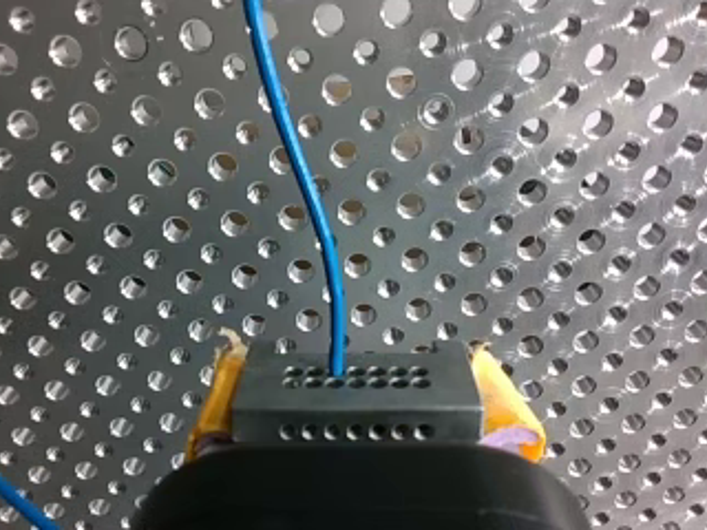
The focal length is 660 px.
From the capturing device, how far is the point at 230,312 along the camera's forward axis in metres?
0.24

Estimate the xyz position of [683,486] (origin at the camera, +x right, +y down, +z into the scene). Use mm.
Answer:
(138, 93, 278)

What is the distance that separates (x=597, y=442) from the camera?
0.27m

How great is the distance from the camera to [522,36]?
0.665ft

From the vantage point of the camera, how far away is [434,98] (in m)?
0.21

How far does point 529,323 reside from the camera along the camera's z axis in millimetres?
245

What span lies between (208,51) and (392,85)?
0.06m

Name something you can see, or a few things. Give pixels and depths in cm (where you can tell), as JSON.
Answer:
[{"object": "black connector", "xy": [354, 383]}, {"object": "blue cable", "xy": [310, 186]}, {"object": "perforated table", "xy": [591, 221], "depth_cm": 22.8}]

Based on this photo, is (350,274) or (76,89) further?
(350,274)

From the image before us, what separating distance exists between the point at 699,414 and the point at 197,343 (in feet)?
0.65

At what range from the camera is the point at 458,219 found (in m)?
0.23

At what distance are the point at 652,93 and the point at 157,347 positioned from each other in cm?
19.0

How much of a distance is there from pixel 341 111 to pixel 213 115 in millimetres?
41

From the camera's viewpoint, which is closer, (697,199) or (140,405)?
(697,199)

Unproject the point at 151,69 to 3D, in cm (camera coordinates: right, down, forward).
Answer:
(-6.2, -6.0, 20.5)

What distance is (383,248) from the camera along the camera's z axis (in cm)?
23.1

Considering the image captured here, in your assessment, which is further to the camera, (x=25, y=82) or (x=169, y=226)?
(x=169, y=226)

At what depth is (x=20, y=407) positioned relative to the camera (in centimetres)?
25.8
